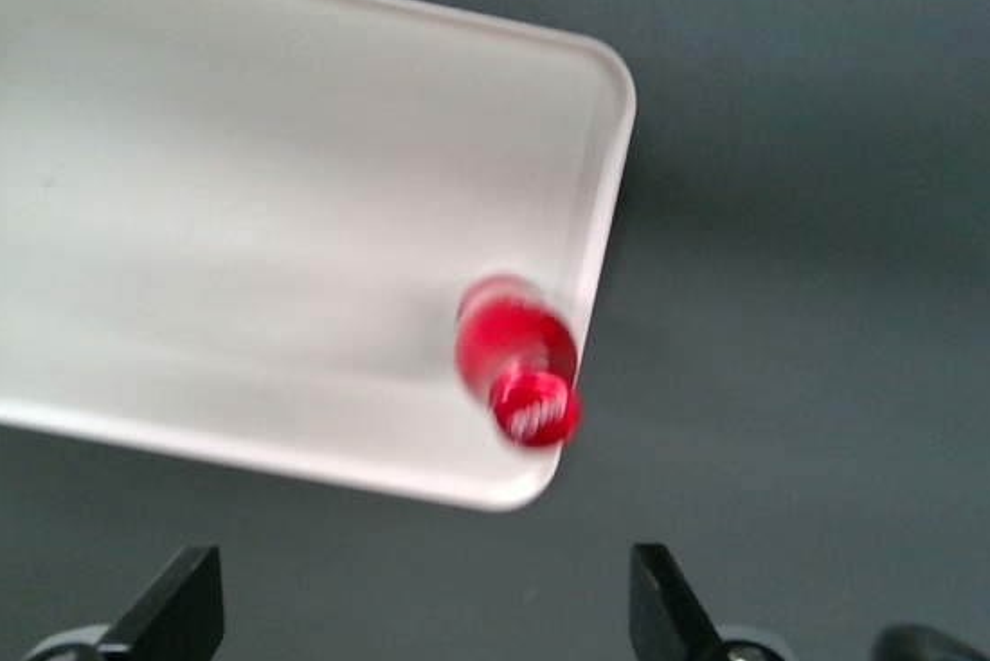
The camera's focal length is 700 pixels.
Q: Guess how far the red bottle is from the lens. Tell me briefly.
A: Measured from the camera, the red bottle is 28.5cm away.
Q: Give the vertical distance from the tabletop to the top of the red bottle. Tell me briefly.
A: Measured up from the tabletop, the highest point of the red bottle is at 13.0cm.
